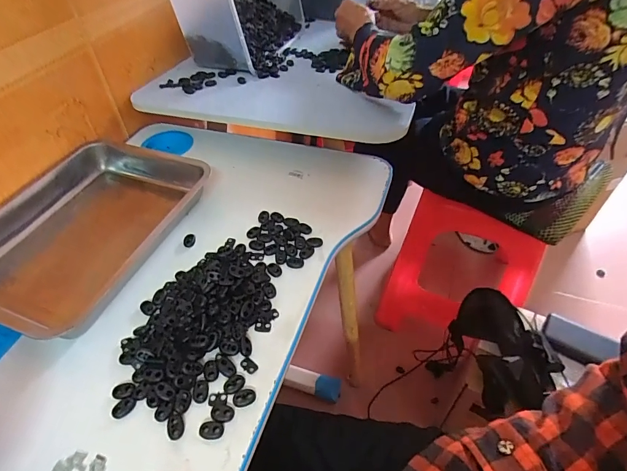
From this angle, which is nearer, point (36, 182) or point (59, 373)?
point (59, 373)

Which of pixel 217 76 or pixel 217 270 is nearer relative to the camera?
pixel 217 270

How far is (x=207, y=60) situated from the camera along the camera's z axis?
748 mm

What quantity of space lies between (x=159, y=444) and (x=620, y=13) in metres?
0.74

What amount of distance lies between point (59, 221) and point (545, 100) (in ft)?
2.50

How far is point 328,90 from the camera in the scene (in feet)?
2.30

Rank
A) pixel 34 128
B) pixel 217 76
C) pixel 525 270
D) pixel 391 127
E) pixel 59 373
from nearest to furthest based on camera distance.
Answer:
1. pixel 59 373
2. pixel 34 128
3. pixel 391 127
4. pixel 217 76
5. pixel 525 270

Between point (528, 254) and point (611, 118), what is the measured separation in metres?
0.34

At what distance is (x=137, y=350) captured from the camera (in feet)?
1.30

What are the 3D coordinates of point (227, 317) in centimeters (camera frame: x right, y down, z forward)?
(-9.4, 8.9, 41.4)

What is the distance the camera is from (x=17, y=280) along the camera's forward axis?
0.47 meters

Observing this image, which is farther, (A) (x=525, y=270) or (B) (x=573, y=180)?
(A) (x=525, y=270)

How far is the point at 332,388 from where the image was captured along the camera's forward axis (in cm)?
101.6

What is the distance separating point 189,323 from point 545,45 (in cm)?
62.6

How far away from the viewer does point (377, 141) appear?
557 millimetres

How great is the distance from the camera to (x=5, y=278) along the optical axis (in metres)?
0.47

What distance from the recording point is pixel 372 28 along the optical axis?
67.4 cm

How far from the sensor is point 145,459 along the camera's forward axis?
33.2 centimetres

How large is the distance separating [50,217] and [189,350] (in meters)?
0.35

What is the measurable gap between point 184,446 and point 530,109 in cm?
65.5

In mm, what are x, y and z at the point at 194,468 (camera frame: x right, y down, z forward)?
(-103, 201, 328)

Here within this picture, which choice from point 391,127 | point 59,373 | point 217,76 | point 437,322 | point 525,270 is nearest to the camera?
point 59,373

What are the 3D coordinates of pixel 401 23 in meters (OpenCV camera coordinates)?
(0.198, -0.481, 0.888)
